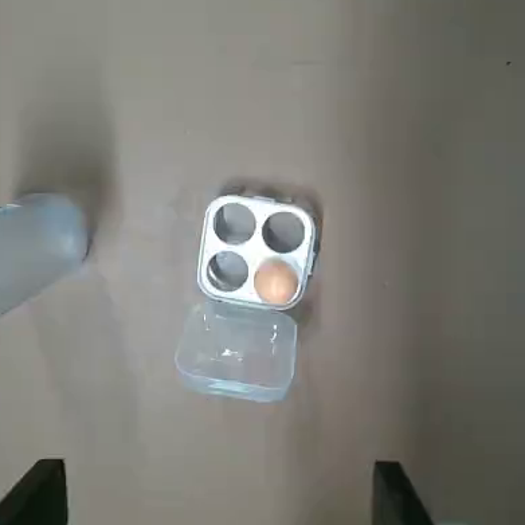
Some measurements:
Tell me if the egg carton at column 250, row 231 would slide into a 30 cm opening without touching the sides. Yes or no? yes
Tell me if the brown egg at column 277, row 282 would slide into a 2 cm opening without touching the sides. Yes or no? no
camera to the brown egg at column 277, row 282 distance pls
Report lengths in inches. roughly 19 in
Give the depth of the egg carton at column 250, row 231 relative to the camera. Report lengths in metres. roughly 0.51 m
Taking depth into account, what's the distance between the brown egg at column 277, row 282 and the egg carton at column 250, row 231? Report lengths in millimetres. roughly 62 mm
